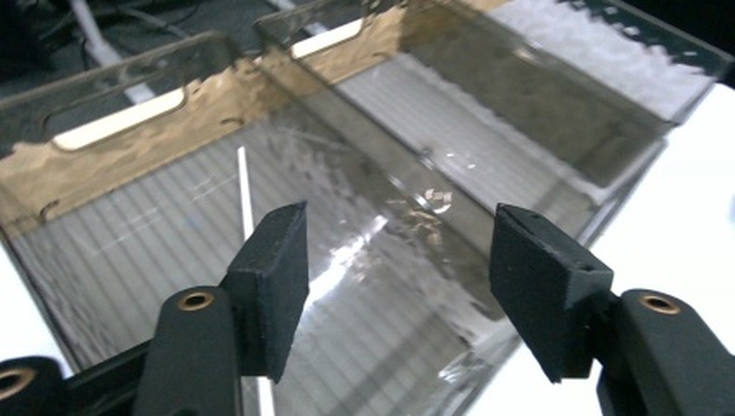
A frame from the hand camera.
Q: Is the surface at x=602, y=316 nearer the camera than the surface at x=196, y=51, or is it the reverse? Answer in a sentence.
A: I'd say the surface at x=602, y=316.
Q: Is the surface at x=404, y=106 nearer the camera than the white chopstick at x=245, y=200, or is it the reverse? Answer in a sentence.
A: I'd say the white chopstick at x=245, y=200.
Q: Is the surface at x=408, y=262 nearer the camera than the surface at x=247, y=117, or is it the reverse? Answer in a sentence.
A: I'd say the surface at x=408, y=262.
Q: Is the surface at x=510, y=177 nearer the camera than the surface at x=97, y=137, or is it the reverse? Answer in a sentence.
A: I'd say the surface at x=97, y=137.
